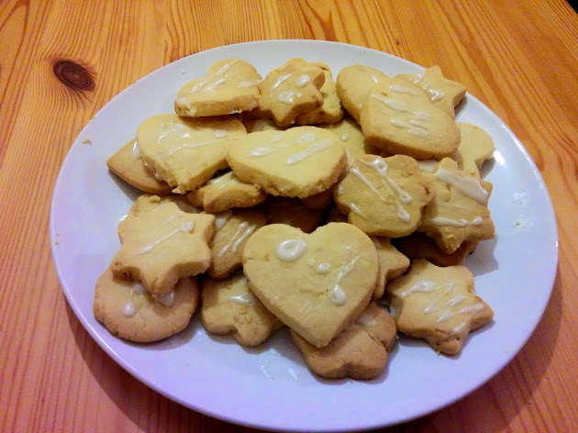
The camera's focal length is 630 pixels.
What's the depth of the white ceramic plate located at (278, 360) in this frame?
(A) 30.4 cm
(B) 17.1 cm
A
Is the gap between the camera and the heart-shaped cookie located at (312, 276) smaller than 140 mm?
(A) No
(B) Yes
A
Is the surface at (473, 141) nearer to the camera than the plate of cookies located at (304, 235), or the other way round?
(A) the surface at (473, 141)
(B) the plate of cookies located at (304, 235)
B
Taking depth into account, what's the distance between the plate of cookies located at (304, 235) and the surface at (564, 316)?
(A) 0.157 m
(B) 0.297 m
A
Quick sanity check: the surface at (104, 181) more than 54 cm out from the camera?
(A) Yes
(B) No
B
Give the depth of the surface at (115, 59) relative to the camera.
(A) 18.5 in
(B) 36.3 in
A
